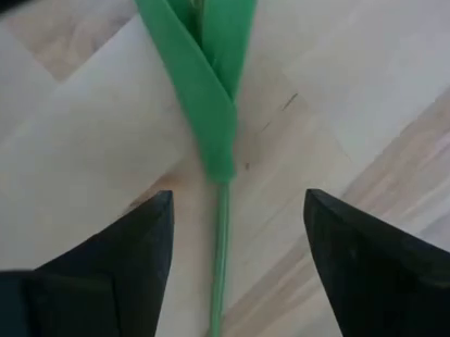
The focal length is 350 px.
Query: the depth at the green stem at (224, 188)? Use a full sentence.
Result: The camera is separated from the green stem at (224, 188) by 4.9 inches.
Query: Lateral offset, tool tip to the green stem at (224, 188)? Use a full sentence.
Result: To line the gripper up with the green stem at (224, 188), it needs to move 0.2 inches to the left.
